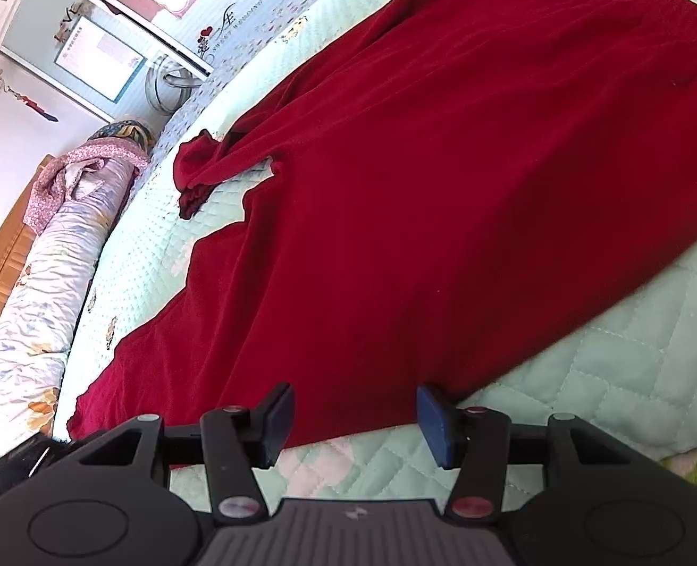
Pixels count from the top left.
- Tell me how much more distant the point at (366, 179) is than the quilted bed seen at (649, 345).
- 128 mm
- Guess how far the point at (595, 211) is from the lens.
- 125 mm
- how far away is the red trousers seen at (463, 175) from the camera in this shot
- 179 mm
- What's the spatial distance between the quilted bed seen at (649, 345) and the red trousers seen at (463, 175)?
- 114 mm
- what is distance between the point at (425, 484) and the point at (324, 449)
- 60 mm
